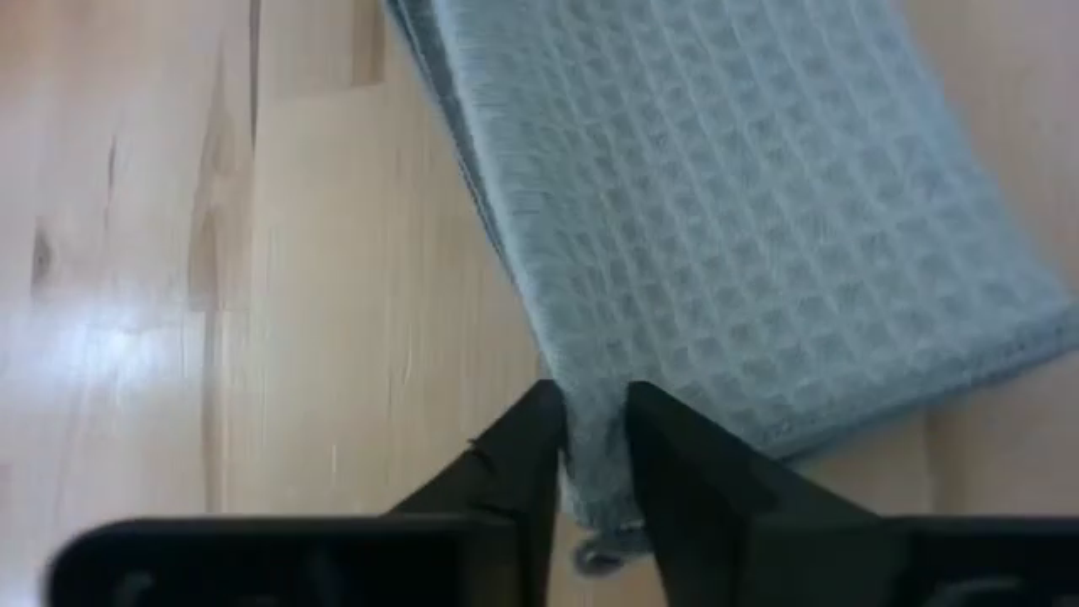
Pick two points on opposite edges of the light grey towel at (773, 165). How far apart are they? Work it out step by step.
Physical size ≈ 9.9 cm
Edges: (507, 263), (945, 102)
Apparent size = √((945 − 507)² + (263 − 102)²) = 467 px
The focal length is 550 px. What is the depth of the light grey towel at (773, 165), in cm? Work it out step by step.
Depth = focal length × physical size / apparent size = 550 × 9.9 / 467 = 11.7 cm
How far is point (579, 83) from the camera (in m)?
0.130
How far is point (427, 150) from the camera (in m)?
0.154
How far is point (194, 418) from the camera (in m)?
0.163
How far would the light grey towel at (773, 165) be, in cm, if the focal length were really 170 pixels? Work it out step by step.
Depth = focal length × physical size / apparent size = 170 × 9.9 / 467 = 3.6 cm
